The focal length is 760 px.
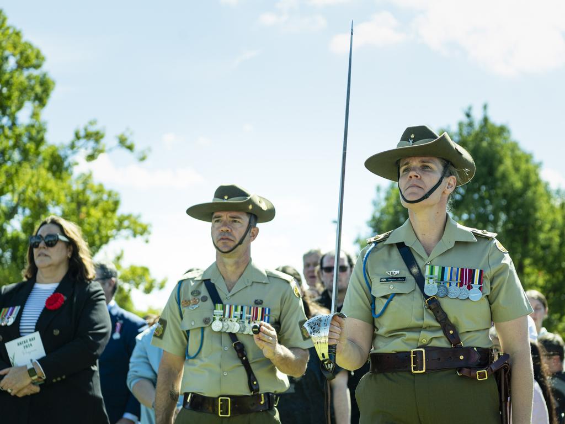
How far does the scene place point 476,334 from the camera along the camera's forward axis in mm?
4043

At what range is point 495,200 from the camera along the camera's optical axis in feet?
103

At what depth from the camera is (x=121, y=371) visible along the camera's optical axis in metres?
7.93

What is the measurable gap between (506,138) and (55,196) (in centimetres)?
2200

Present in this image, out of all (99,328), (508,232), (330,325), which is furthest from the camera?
(508,232)

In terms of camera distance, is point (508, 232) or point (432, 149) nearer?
point (432, 149)

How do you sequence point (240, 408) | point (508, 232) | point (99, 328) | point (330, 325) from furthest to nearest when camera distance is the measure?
point (508, 232) → point (99, 328) → point (240, 408) → point (330, 325)

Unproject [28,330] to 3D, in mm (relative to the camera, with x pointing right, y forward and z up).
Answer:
(-2055, 6145, -957)

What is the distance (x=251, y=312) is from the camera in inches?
213

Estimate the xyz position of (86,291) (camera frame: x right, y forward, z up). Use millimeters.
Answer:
(-1642, 6379, -669)

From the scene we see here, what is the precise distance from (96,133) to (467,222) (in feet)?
52.3

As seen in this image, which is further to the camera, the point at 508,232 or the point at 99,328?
the point at 508,232

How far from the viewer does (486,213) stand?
3123 centimetres

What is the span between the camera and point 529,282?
3064 centimetres

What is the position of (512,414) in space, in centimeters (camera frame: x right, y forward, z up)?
(121, 400, -107)

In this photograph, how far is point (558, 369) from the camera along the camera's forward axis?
7.39 metres

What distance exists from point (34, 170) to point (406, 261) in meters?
16.4

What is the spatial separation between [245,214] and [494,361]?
2.43 meters

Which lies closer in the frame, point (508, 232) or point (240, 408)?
point (240, 408)

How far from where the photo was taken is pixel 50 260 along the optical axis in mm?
6418

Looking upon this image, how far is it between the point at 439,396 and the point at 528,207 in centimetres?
2909

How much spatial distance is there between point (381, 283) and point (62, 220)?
347cm

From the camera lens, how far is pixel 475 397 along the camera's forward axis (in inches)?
155
